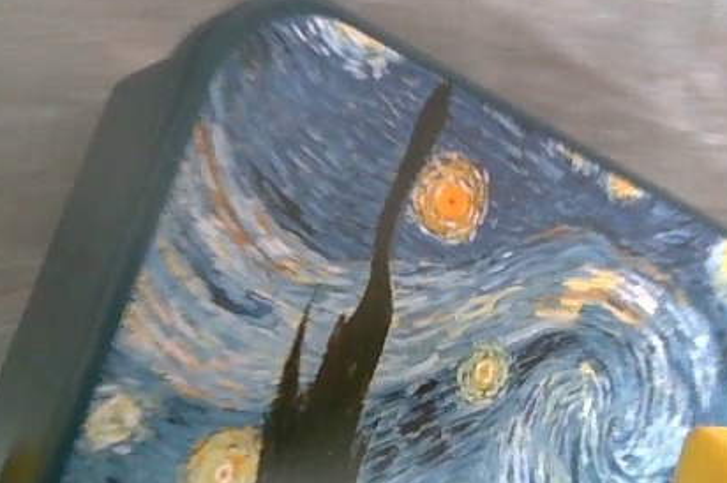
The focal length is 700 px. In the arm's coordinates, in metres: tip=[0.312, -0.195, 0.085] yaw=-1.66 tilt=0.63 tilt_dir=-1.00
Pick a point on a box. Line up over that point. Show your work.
Box: at (468, 362)
Going straight down, the gripper lands at: (328, 459)
Error right in the picture: about 0.020 m
Error up in the picture: about 0.011 m
Picture right, in the arm's axes = (cos(yaw), sin(yaw)) = (cos(-1.66), sin(-1.66)) = (-0.089, -0.996)
Picture up, in the arm's axes = (-sin(yaw), cos(yaw)) = (0.996, -0.089)
Move = error right * picture right + error up * picture up = 0.020 * (-0.089, -0.996) + 0.011 * (0.996, -0.089) = (0.009, -0.021) m
New position = tip + move = (0.312, -0.195) + (0.009, -0.021) = (0.321, -0.216) m
Distance to move = sqrt(0.009^2 + (-0.021)^2) = 0.023 m
Lined up to begin with (within 0.02 m)? 0.023 >= 0.02, so no
